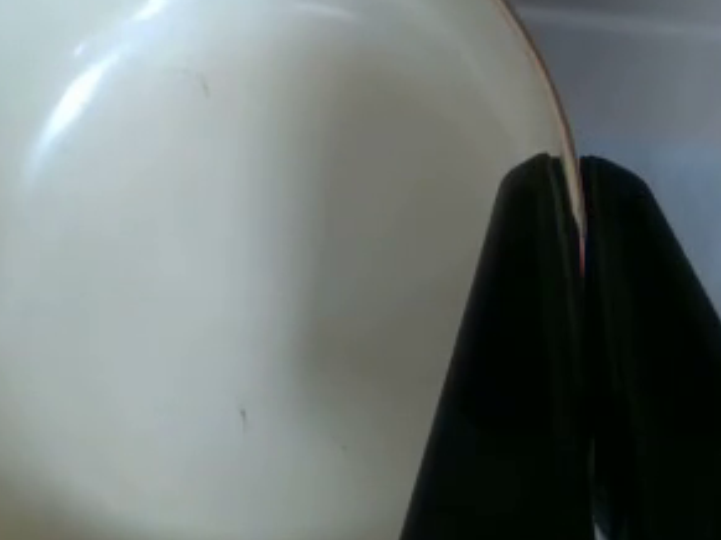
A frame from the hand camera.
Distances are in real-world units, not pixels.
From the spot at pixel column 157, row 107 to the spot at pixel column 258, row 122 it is 2 centimetres.
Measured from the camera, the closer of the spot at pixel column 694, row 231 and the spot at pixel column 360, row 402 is the spot at pixel column 360, row 402.
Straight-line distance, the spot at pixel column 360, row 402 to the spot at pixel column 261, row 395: 2 centimetres.
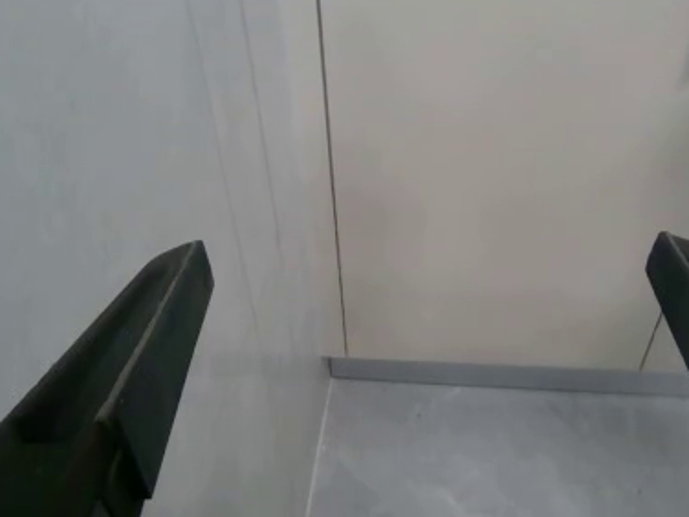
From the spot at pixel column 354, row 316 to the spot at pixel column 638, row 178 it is 38 centimetres.
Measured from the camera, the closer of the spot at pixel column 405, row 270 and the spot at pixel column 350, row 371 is the spot at pixel column 405, row 270.
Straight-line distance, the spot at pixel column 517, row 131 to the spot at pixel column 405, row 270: 22 centimetres.
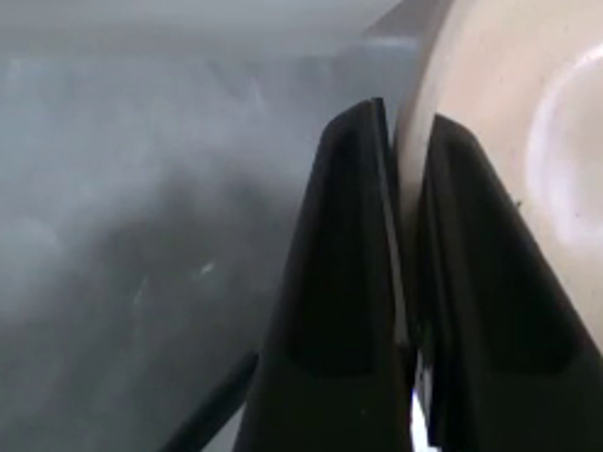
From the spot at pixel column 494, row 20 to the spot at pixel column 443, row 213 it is 5 centimetres.
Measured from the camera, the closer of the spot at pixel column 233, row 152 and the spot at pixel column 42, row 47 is the spot at pixel column 42, row 47.
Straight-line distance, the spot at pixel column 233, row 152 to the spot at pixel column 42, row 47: 21 centimetres.
